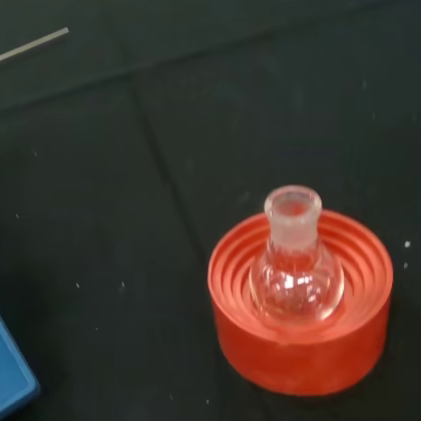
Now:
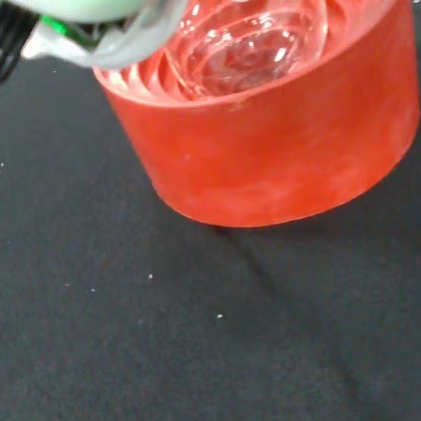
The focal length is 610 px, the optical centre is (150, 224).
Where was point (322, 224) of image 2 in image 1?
[311, 403]
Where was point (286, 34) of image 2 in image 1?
[318, 289]
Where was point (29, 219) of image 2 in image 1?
[138, 335]
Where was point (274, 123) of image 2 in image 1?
[298, 356]
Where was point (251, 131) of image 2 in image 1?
[285, 356]
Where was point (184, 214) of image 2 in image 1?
[235, 369]
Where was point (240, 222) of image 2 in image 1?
[266, 387]
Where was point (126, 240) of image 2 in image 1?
[197, 372]
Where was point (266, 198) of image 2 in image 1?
[283, 383]
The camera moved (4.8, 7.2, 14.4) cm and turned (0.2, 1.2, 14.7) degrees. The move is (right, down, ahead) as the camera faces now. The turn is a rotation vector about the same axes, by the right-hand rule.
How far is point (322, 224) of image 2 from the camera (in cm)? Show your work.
Same point in image 1: (311, 403)
Lens distortion: small
Corrected for the turn = (311, 403) rotated by (-0.2, -1.2, -14.7) degrees = (338, 359)
Shift in y = 359 - 224 = 135 px
Pixels from centre = 359 - 224 = 135 px
Depth = (focal length * move down - pixels from centre * move ahead) / shift = (610 * 7.2 - 135 * 14.4) / 135 = (4392 - 1944) / 135 = 2448 / 135 = 18.1 cm
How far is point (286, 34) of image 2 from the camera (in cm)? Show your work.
Same point in image 1: (318, 289)
Lens distortion: small
Corrected for the turn = (318, 289) rotated by (-0.2, -1.2, -14.7) degrees = (316, 248)
Shift in y = 248 - 34 = 214 px
Pixels from centre = 248 - 224 = 24 px
Depth = (focal length * move down - pixels from centre * move ahead) / shift = (610 * 7.2 - 24 * 14.4) / 214 = (4392 - 345.6) / 214 = 4046.4 / 214 = 18.9 cm
